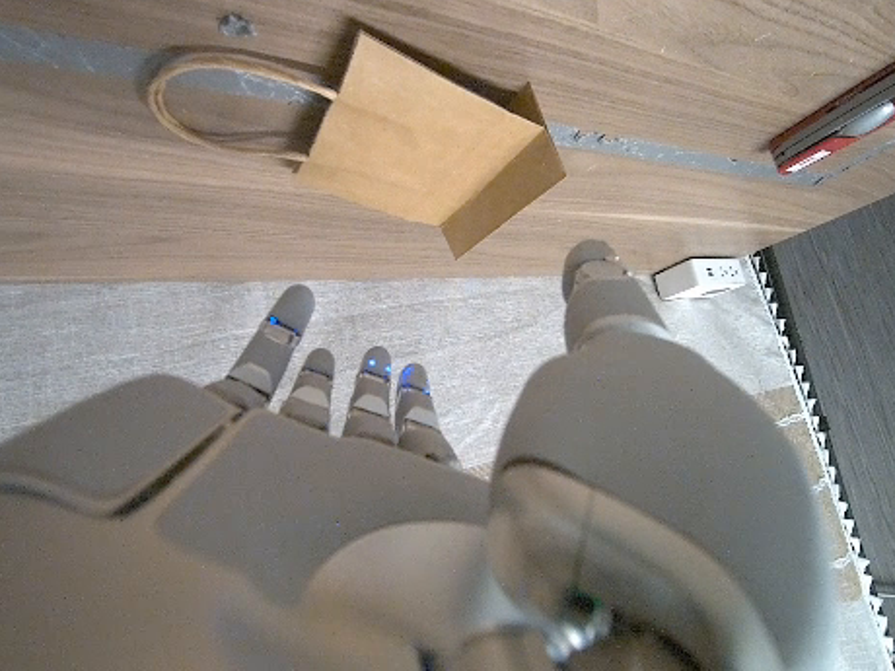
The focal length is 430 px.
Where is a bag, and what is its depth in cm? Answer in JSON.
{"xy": [444, 158], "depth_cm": 27.1}
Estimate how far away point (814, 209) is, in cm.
60.2
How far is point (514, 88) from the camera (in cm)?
26.7
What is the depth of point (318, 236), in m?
0.392
